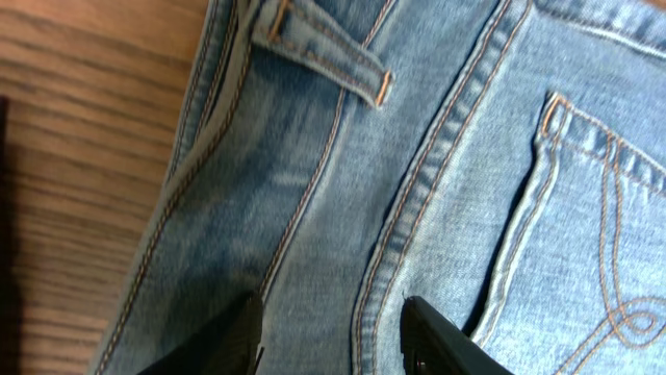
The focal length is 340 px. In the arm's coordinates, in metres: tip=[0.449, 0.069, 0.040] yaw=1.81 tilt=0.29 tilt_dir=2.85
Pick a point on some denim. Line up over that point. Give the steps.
Denim: pixel (419, 156)
Spot straight below the gripper: (317, 255)
Error right in the picture ≈ 0.040 m
Error up in the picture ≈ 0.039 m
Picture right, in the arm's axes = (cos(yaw), sin(yaw)) = (cos(1.81), sin(1.81)) = (-0.237, 0.972)
Picture up, in the arm's axes = (-sin(yaw), cos(yaw)) = (-0.972, -0.237)
Move = error right × picture right + error up × picture up = 0.040 × (-0.237, 0.972) + 0.039 × (-0.972, -0.237) = (-0.047, 0.030) m
New position = tip + move = (0.449, 0.069) + (-0.047, 0.030) = (0.402, 0.099) m
Length of the move = √((-0.047)² + 0.030²) = 0.056 m
Lined up before moving (within 0.02 m)? 0.056 ≥ 0.02, so no
